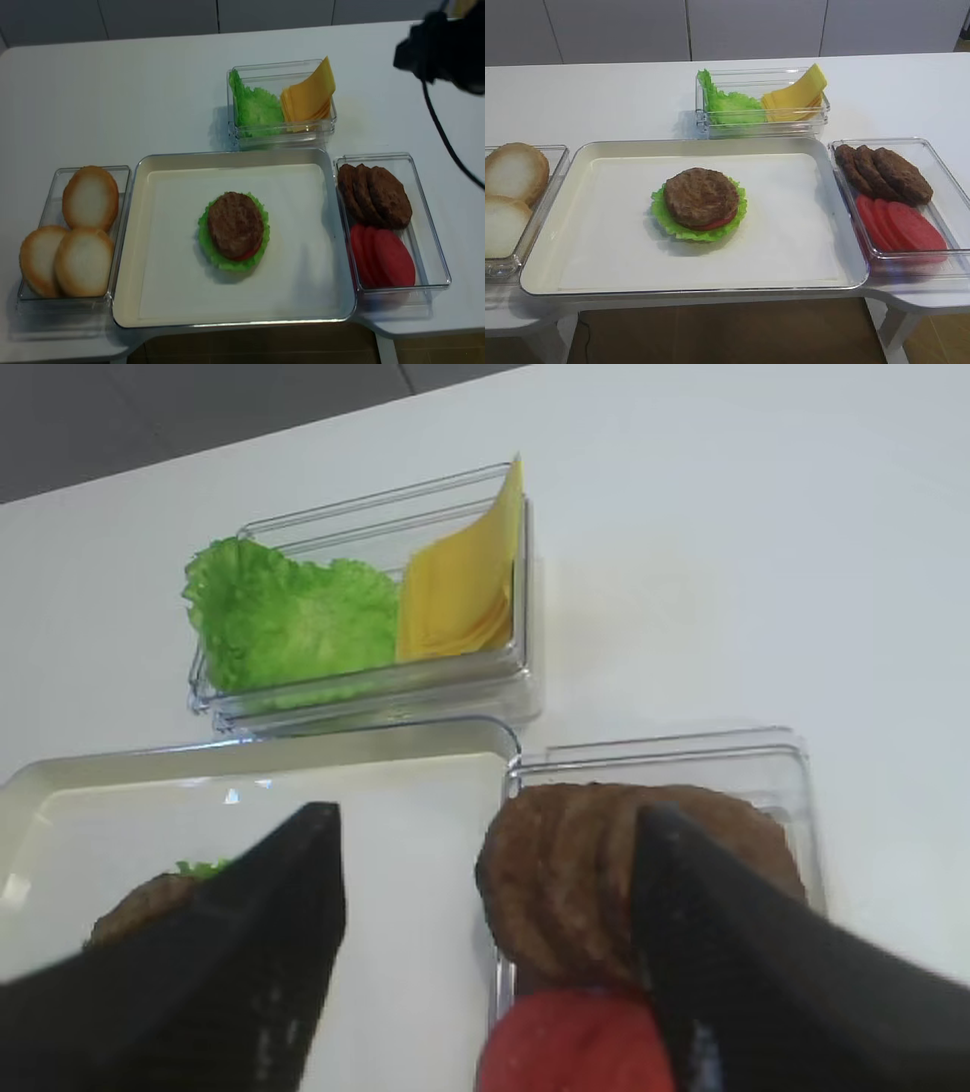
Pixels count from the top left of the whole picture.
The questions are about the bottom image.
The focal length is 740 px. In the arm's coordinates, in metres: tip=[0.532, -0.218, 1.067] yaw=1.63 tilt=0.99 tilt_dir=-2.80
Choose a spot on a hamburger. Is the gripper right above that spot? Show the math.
Hamburger: pixel (144, 901)
Spot straight below the gripper: (707, 1047)
Error right in the picture: about -0.264 m
Error up in the picture: about 0.073 m
Picture right, in the arm's axes = (cos(yaw), sin(yaw)) = (cos(1.63), sin(1.63)) = (-0.059, 0.998)
Picture up, in the arm's axes = (-sin(yaw), cos(yaw)) = (-0.998, -0.059)
Move = error right * picture right + error up * picture up = -0.264 * (-0.059, 0.998) + 0.073 * (-0.998, -0.059) = (-0.057, -0.268) m
Target = tip + move = (0.532, -0.218) + (-0.057, -0.268) = (0.475, -0.486) m
Distance to move = sqrt((-0.057)^2 + (-0.268)^2) = 0.274 m
Lined up (within 0.02 m)? 0.274 >= 0.02, so no
